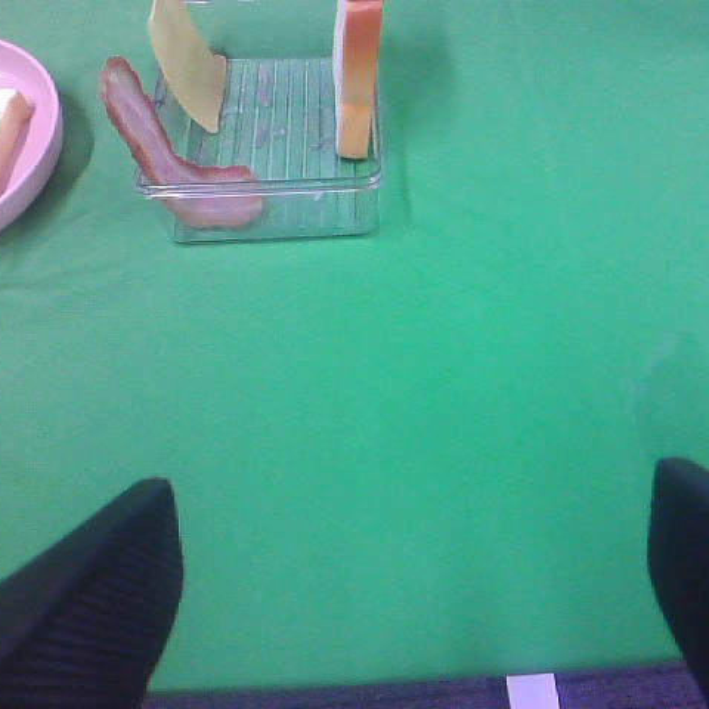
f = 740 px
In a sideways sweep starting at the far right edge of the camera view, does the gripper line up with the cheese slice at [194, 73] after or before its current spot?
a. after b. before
a
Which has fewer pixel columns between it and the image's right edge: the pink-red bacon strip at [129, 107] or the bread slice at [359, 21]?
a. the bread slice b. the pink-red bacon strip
a
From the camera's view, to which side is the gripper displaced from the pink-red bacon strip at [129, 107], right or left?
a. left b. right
b
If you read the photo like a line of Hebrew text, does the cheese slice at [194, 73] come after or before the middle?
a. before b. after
b
